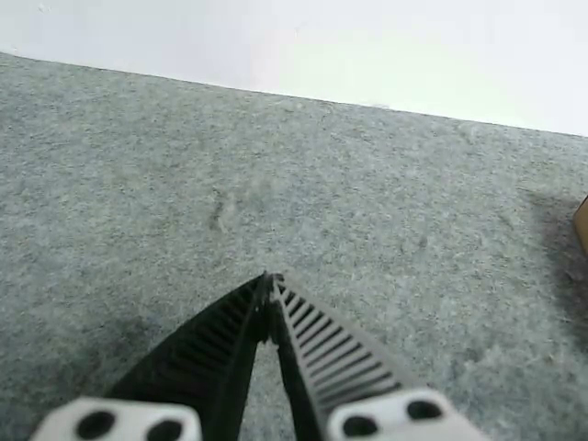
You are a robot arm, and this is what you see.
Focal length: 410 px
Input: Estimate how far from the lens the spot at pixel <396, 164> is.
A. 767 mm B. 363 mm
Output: B.
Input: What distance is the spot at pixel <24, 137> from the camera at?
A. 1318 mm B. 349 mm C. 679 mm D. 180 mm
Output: B.
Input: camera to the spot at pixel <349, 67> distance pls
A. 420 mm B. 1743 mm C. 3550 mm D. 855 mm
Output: A.
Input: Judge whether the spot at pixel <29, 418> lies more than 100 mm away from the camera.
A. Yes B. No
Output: A.
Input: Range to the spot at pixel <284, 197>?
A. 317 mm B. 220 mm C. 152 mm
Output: A.
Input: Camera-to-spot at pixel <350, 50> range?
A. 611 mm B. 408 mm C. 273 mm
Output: B.
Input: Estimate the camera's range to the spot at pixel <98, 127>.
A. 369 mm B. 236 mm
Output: A.
